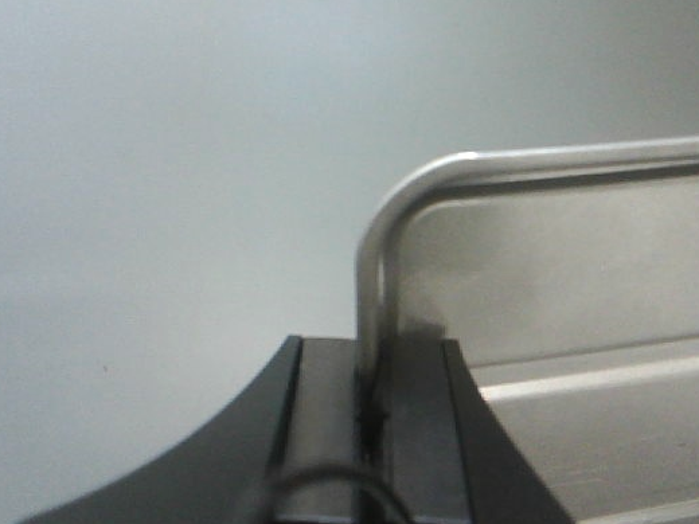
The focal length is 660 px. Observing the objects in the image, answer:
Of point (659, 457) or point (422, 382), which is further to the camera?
point (659, 457)

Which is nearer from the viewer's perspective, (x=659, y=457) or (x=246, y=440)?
(x=246, y=440)

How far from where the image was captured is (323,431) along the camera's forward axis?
98mm

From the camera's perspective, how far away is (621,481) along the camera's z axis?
0.15 m

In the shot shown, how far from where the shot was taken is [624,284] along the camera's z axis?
13.7 cm

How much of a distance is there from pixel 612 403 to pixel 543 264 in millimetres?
38

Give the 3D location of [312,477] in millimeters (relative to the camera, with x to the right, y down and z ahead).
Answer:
(-4, 26, 80)

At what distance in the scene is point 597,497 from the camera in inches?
6.04

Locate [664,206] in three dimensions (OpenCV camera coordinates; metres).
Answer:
(0.063, -0.011, 0.133)

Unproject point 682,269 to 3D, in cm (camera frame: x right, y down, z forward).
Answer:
(7.0, 0.2, 13.9)

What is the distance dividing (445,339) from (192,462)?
0.205 feet

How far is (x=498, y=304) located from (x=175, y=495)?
78 mm

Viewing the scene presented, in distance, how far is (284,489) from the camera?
0.08m

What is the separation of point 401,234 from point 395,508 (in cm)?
5.5

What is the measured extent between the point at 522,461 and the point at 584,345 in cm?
6.1

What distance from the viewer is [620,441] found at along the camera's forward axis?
149 millimetres

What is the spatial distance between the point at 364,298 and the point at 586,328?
5.2cm

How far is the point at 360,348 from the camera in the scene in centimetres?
11.5

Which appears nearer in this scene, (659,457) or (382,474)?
(382,474)

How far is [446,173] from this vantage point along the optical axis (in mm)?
116

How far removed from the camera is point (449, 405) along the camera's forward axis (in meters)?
0.10
